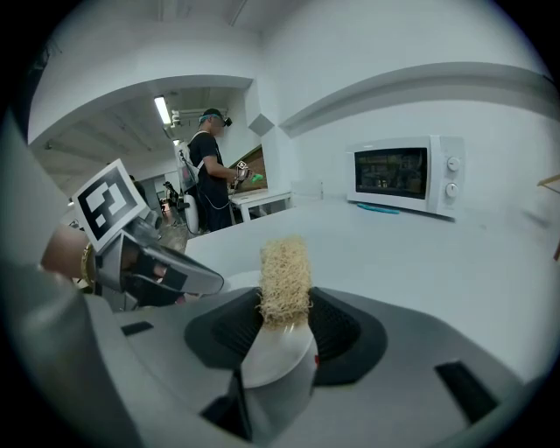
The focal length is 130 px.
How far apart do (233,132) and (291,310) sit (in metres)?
3.399

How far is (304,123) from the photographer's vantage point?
1.142 metres

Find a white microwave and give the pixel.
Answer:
[404, 181]

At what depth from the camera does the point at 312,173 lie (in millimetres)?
1285

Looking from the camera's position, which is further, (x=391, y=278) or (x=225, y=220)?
(x=225, y=220)

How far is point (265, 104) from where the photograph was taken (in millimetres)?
1126

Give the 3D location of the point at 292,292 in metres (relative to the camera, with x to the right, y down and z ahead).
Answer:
(0.007, 0.052, 0.092)

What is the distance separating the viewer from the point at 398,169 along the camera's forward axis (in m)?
0.339

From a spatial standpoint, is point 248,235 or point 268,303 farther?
point 248,235

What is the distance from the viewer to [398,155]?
0.323 m

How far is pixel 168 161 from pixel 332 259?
662.6 cm

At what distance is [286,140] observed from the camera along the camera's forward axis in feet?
4.429

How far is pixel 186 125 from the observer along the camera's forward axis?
2922mm

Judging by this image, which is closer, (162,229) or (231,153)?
(231,153)

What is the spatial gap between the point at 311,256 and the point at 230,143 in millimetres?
3537

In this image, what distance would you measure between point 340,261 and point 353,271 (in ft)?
0.102

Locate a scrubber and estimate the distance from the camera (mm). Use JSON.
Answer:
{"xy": [284, 277], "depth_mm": 100}

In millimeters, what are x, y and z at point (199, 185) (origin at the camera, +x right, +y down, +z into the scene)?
(-680, -305, 958)

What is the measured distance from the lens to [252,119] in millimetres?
1293
